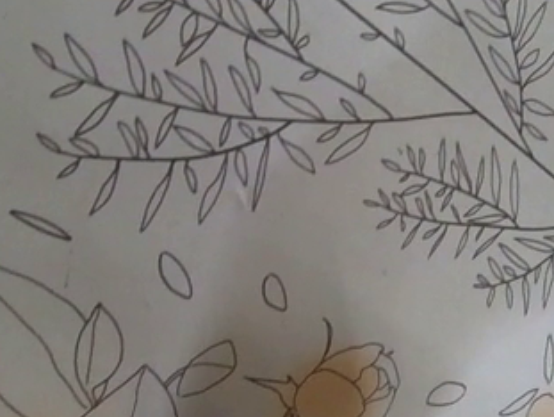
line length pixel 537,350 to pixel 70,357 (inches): 3.3
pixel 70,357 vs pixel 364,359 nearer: pixel 70,357
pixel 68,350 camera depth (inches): 3.5
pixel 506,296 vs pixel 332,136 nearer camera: pixel 332,136
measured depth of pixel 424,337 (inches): 4.5
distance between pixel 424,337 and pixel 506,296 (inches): 0.7
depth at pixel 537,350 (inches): 5.1
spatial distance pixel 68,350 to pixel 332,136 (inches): 1.9
